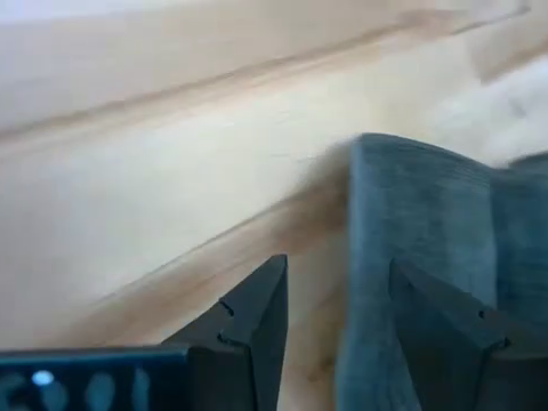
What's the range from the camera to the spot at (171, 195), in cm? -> 13.5cm
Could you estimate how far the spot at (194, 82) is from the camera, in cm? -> 14.8cm
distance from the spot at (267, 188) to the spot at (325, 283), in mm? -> 49mm
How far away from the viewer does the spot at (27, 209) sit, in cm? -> 11.3cm
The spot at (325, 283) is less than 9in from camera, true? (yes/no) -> yes
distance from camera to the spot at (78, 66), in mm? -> 127mm
